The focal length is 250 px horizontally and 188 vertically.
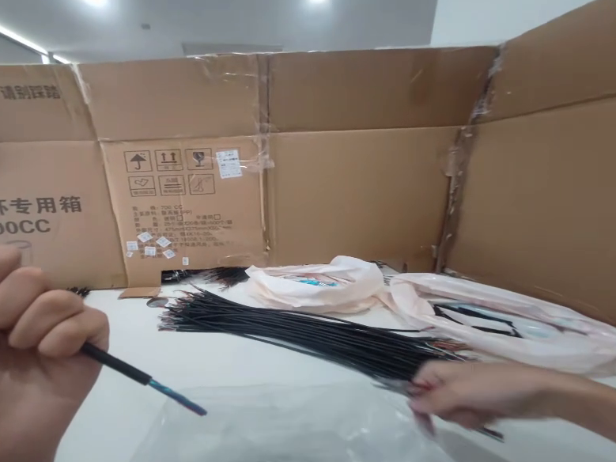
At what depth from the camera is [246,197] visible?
596mm

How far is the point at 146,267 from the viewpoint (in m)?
0.59

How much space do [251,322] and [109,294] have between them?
39.4 cm

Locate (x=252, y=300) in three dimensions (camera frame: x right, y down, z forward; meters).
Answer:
(-0.135, 0.214, 0.587)

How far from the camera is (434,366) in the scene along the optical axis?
320mm

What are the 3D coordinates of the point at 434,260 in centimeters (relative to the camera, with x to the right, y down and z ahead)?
(34.4, 11.0, 87.4)

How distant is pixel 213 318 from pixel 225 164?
44.9 cm

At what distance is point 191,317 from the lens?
1.575ft

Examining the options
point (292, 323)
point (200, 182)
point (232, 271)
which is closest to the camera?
point (292, 323)

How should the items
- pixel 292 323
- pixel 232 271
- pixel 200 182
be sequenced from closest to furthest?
pixel 292 323, pixel 200 182, pixel 232 271

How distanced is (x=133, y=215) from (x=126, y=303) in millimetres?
283

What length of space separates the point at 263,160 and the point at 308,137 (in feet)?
0.44

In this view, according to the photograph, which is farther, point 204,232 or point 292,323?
point 204,232

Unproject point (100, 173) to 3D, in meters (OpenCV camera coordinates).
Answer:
(-0.488, -0.183, 0.480)

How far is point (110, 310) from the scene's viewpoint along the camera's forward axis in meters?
0.48

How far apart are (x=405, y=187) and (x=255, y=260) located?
18.54 inches

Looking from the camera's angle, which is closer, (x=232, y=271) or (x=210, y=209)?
(x=210, y=209)

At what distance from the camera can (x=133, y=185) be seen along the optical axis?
1.671ft

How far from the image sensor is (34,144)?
0.40m

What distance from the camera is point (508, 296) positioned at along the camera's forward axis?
649 mm

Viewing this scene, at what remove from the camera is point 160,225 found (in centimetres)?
56.3

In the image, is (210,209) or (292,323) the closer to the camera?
(292,323)

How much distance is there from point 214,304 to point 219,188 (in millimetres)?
351
